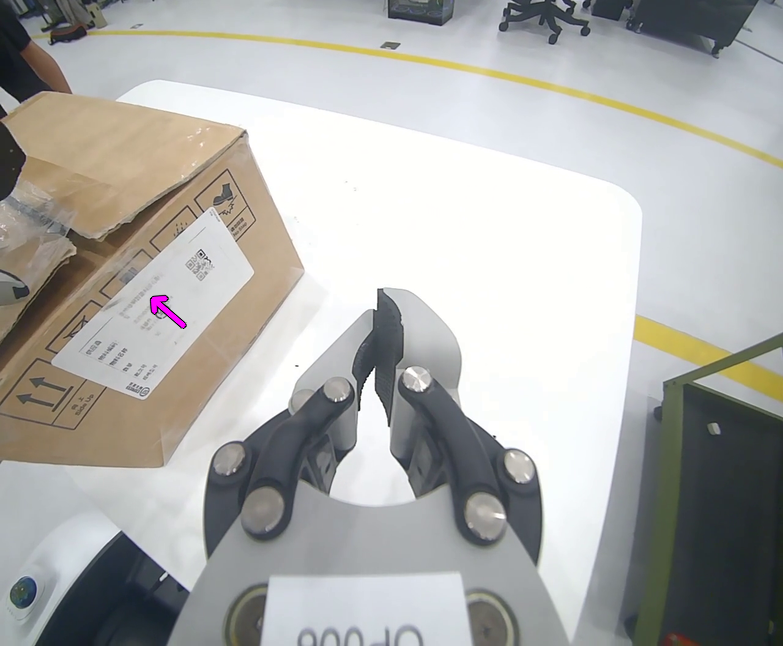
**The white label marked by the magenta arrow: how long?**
0.129m

